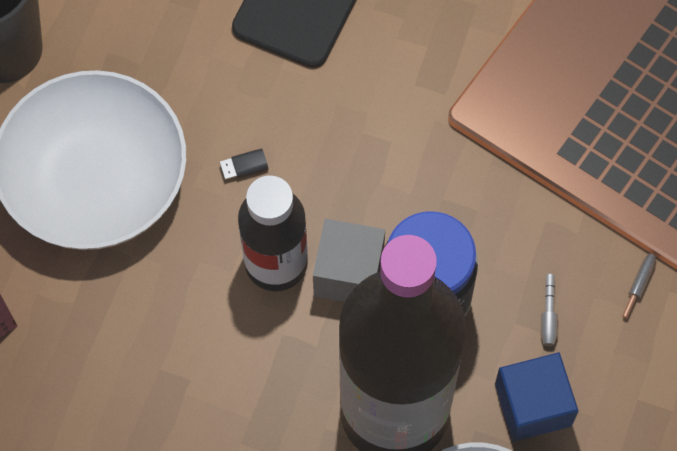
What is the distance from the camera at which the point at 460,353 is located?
1.08 m

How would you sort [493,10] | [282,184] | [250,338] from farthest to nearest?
[493,10] > [250,338] > [282,184]

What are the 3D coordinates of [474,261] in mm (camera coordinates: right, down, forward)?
(90, 23, 1190)

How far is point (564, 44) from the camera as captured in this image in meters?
1.35

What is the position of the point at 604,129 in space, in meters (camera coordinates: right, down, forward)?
(0.194, -0.070, 1.324)

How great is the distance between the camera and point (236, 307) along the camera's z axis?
1.29 metres

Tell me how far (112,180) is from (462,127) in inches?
10.18

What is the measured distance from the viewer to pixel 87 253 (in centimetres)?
130.3

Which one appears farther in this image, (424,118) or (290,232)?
(424,118)

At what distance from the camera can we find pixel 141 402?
1.26 m

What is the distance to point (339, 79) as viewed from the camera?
4.438ft

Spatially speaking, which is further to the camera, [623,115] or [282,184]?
[623,115]

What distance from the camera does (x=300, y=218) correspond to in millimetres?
1214

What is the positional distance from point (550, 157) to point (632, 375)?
6.69 inches

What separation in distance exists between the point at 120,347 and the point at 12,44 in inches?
9.03

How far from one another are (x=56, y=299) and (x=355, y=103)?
0.862ft

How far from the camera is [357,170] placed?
4.350ft
